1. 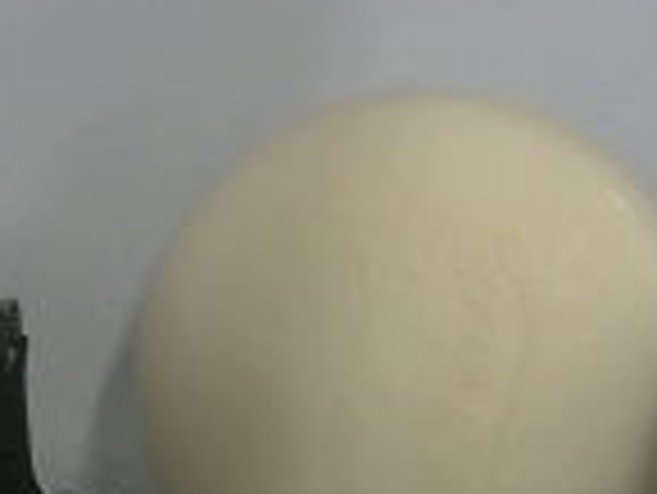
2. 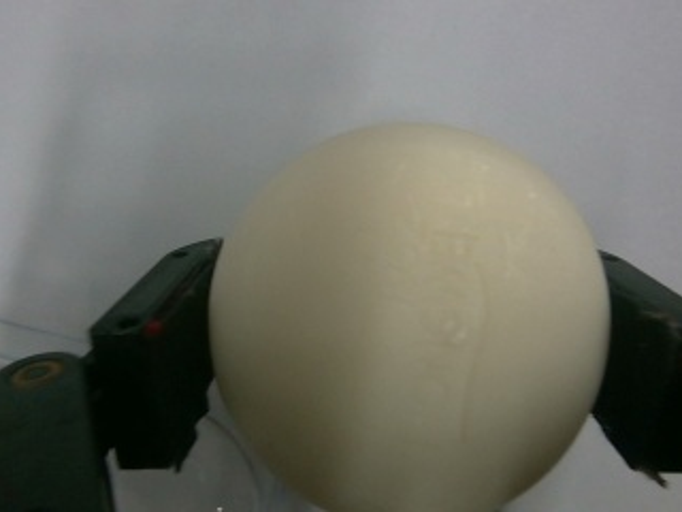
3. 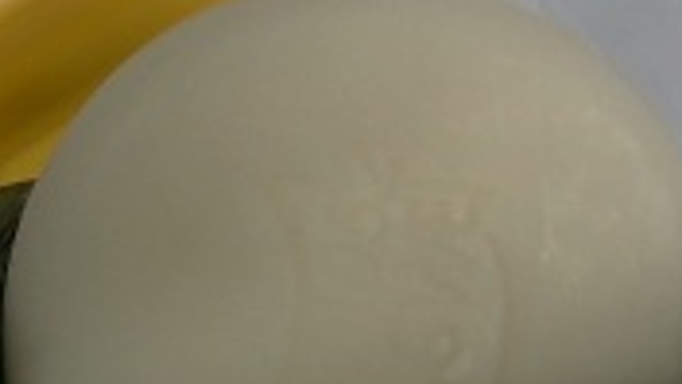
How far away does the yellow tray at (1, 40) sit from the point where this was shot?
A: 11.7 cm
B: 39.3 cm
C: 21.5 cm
A
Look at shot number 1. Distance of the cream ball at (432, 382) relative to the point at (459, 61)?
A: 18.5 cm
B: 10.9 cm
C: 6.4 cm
C
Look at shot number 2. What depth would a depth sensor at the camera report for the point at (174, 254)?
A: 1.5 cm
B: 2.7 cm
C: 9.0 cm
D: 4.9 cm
C
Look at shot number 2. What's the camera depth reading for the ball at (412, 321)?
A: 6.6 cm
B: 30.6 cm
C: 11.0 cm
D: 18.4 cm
A
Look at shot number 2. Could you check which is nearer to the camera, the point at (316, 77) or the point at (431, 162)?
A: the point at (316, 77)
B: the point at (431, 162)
B
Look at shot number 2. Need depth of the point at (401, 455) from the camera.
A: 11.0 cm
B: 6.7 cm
B
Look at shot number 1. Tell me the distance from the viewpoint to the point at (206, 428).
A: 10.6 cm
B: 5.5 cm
A
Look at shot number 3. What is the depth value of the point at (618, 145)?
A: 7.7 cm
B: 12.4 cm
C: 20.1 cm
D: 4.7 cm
A
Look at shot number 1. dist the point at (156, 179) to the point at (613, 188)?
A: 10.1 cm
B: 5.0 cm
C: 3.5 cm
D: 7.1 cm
D
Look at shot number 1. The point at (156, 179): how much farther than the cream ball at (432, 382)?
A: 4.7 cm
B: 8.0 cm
A
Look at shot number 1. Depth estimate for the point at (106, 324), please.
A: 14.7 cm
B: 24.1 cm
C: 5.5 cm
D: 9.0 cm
A
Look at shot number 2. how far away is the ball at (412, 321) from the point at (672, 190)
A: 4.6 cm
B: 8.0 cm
B
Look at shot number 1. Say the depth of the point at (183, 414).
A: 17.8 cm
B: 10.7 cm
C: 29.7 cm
B
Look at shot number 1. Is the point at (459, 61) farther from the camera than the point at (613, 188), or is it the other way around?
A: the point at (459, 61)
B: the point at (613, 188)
A
